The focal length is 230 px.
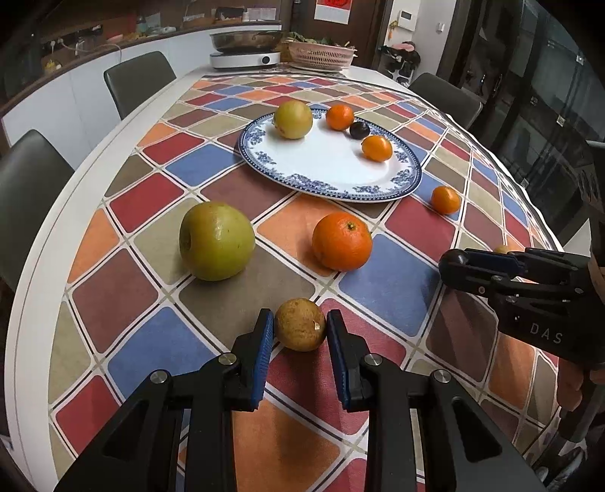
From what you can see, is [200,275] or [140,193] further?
[140,193]

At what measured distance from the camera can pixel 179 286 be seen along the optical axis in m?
0.141

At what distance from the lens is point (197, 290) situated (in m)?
0.141

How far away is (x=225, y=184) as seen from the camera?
20.2 cm

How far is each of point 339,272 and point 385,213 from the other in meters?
0.083

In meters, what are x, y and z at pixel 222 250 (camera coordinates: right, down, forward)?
(-0.041, -0.004, 0.119)

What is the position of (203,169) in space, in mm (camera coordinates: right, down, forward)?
(-100, -91, 214)

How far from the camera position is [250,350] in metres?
0.086

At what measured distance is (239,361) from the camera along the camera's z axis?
7.8cm

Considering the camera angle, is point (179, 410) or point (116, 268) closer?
point (179, 410)

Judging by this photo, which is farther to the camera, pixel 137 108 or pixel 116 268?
pixel 137 108

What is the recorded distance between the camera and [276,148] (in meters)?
0.237

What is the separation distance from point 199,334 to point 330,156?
0.218 meters

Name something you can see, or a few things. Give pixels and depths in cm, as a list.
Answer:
- checkered tablecloth (390, 280): 16.1 cm
- green apple (216, 240): 11.7 cm
- small brown fruit (300, 324): 10.7 cm

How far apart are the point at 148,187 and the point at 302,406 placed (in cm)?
23.5

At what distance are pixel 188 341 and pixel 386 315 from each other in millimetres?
127

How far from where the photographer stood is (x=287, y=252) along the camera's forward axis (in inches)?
6.50

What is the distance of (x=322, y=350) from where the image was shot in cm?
12.8
